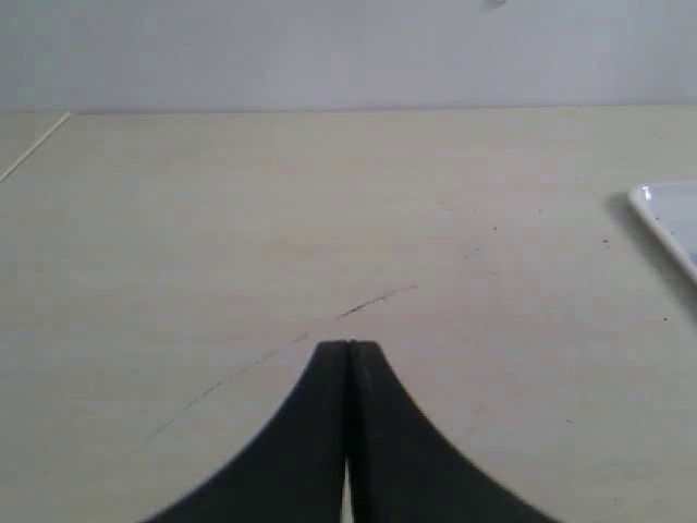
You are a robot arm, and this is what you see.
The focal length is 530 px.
[INFO] estimated depth of the point at x=278, y=454: 73 millimetres
[INFO] estimated depth of the point at x=316, y=275: 414 millimetres
[INFO] estimated depth of the point at x=106, y=288: 407 millimetres
